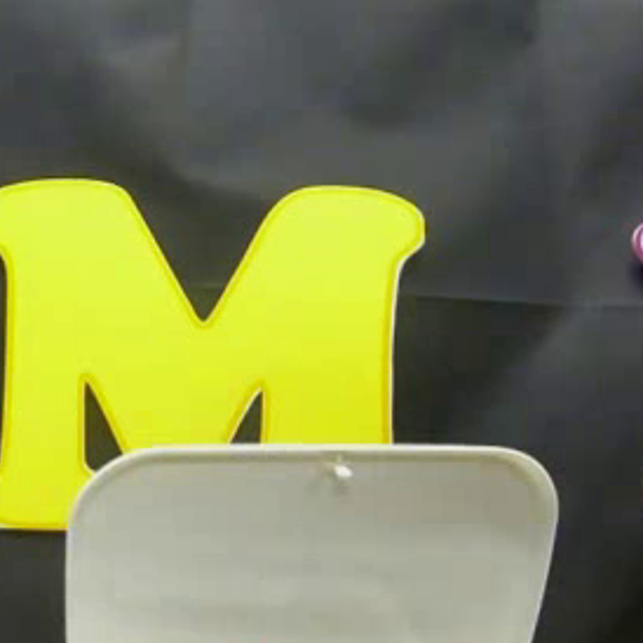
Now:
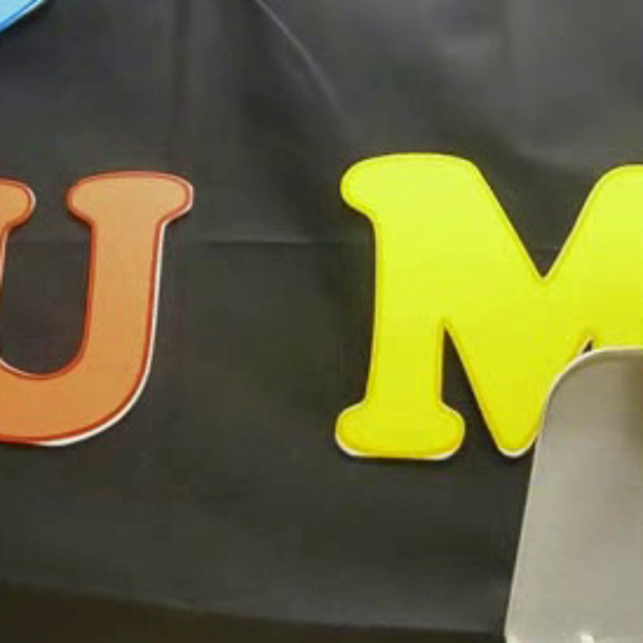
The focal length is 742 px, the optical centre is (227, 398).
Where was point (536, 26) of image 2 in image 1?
[225, 29]
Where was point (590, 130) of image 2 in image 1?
[272, 146]
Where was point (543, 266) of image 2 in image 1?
[203, 307]
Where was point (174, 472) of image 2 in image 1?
out of view
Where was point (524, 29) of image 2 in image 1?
[209, 32]
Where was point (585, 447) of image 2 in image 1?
[131, 569]
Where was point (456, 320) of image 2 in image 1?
[99, 372]
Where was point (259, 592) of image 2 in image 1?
out of view
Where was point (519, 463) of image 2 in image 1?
hidden
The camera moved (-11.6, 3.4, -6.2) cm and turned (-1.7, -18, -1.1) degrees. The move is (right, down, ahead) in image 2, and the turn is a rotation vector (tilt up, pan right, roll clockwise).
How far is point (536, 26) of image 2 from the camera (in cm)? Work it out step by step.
Match in image 1: (225, 29)
Lens distortion: too large to triangulate
Depth by eye: about 56.7 cm
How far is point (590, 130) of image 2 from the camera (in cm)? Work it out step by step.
Match in image 1: (272, 146)
Lens distortion: too large to triangulate
Depth by eye: about 56.5 cm
